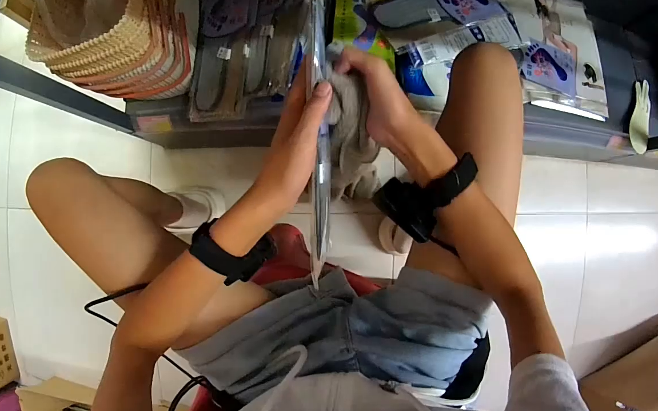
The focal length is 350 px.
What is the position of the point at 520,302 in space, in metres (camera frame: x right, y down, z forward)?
(0.186, 0.092, 0.293)

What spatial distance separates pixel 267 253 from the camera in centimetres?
35.5

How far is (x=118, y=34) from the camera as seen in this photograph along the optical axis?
31.4cm

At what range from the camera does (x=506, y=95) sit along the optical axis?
1.132 ft

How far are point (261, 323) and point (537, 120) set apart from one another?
2.035 ft

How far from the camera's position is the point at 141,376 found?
251mm

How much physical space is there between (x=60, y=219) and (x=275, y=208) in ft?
0.789

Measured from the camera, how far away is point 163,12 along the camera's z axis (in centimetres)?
37.2

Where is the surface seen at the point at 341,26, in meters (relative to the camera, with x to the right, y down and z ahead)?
(0.025, -0.284, 0.511)

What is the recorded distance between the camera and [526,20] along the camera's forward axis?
54.1 centimetres

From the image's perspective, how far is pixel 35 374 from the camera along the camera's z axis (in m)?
0.765

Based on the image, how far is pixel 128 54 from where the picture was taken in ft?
1.183

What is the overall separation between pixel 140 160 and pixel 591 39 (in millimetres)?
1142

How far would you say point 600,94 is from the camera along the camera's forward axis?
0.550 m

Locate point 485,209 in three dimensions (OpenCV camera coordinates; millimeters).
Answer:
(148, 4, 310)
